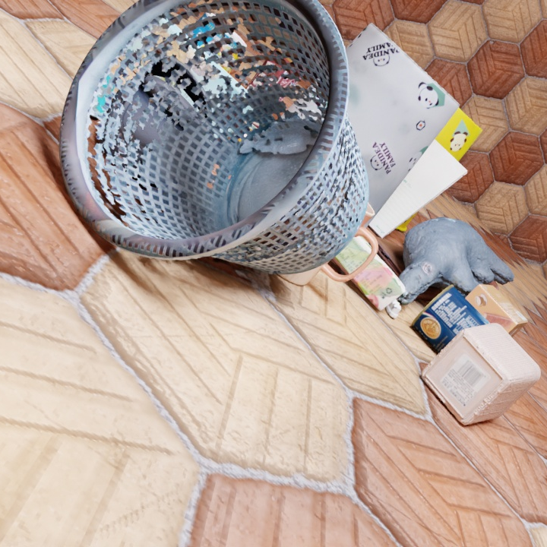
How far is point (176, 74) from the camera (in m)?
0.875
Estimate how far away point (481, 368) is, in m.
0.749
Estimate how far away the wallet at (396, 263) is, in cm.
107.6
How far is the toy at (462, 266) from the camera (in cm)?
105.2
